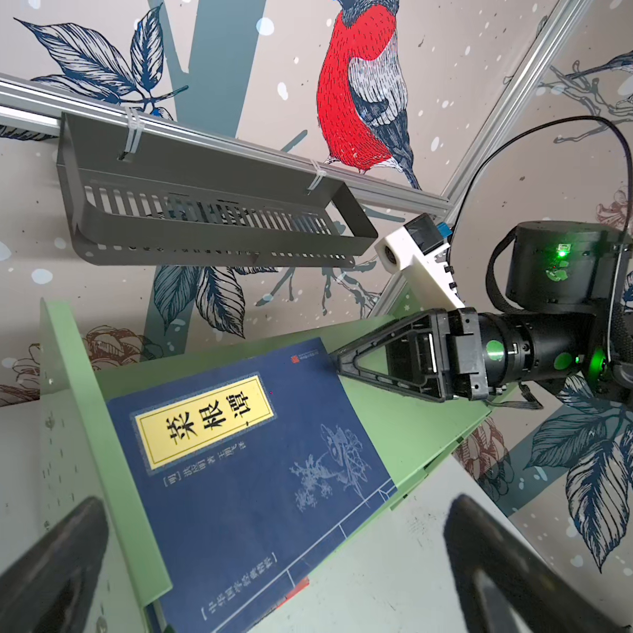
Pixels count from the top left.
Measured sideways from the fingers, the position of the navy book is 0.7 cm left.
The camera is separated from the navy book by 23.5 cm.
